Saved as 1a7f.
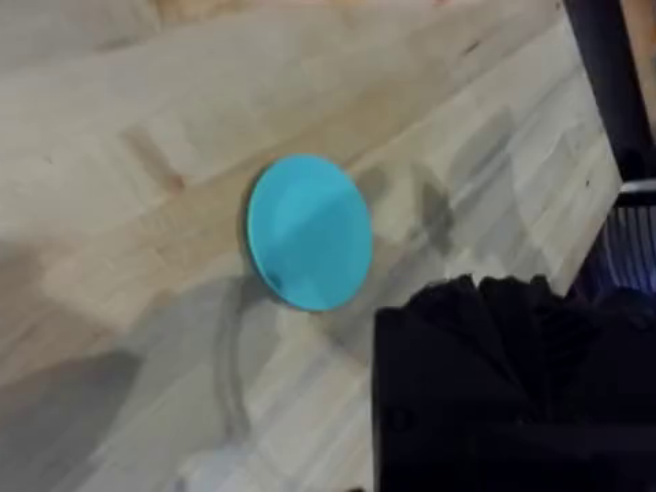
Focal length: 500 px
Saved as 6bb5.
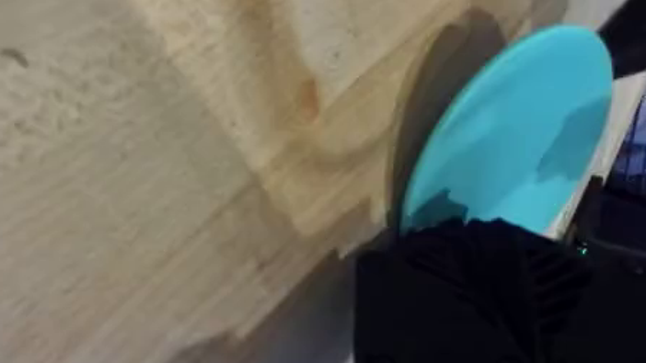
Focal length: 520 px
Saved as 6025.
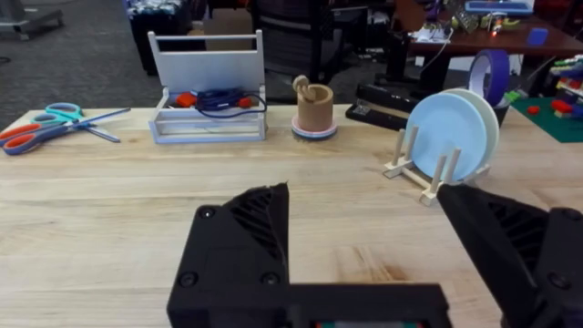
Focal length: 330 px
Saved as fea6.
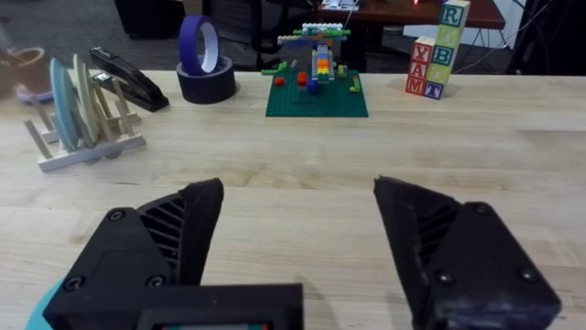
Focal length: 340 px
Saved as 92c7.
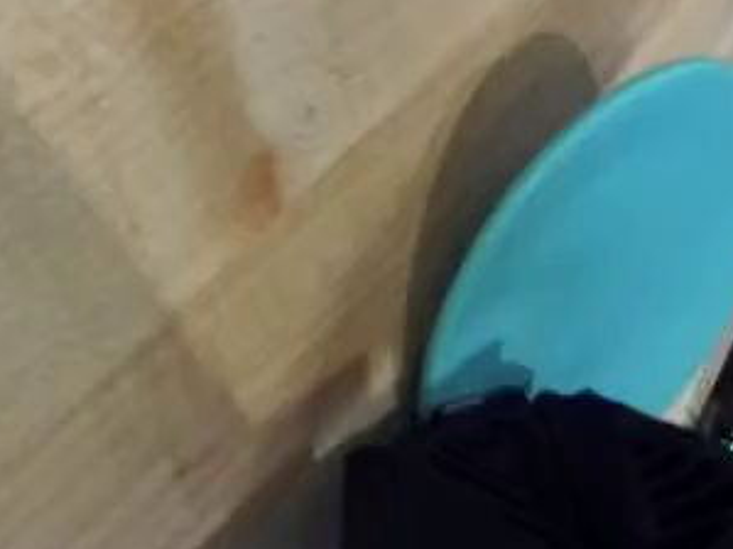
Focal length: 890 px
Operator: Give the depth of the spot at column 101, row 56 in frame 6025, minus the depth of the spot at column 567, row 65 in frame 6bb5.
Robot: 3.427 m.
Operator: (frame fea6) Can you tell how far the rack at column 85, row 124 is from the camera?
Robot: Roughly 0.430 m.
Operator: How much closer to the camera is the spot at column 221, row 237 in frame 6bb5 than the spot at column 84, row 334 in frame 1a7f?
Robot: 0.146 m.
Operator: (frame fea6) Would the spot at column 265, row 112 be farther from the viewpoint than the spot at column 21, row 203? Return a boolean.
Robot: True
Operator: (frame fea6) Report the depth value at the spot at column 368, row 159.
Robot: Roughly 0.441 m.
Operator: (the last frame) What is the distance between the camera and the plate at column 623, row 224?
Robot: Roughly 0.193 m.
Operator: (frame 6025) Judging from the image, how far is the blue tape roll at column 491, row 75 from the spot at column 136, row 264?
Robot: Roughly 0.561 m.
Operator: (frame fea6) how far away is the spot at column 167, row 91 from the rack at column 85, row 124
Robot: Roughly 0.185 m.
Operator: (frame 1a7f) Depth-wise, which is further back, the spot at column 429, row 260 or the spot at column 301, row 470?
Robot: The spot at column 429, row 260.
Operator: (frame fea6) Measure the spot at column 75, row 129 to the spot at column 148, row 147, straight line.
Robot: Roughly 0.088 m.
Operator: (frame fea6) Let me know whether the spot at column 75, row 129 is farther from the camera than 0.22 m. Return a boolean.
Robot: True
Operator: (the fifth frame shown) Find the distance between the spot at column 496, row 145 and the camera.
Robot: Roughly 0.195 m.
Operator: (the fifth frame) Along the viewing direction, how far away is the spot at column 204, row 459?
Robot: Roughly 0.131 m.
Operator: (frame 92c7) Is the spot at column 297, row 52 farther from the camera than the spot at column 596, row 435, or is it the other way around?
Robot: The spot at column 596, row 435.
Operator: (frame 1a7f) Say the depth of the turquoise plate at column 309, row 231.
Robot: Roughly 0.363 m.
